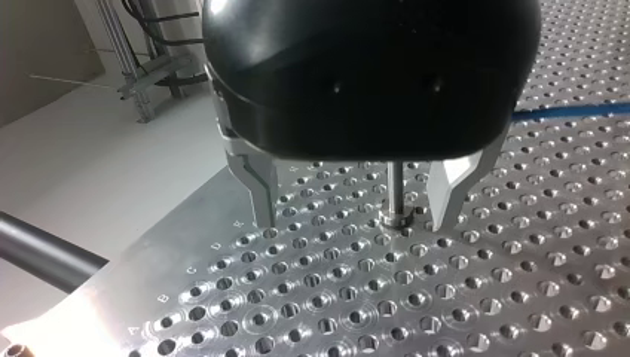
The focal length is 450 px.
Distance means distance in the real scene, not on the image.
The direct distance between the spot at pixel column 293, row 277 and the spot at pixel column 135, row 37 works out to 1.99 m.
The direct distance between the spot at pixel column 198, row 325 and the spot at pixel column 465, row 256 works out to 0.13 m.
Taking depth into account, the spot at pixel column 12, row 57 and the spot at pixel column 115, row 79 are 0.46 m apart.
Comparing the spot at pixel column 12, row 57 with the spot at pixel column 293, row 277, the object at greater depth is the spot at pixel column 12, row 57.
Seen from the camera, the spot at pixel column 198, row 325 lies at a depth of 0.21 m.
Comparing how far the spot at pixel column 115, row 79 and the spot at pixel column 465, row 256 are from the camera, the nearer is the spot at pixel column 465, row 256.
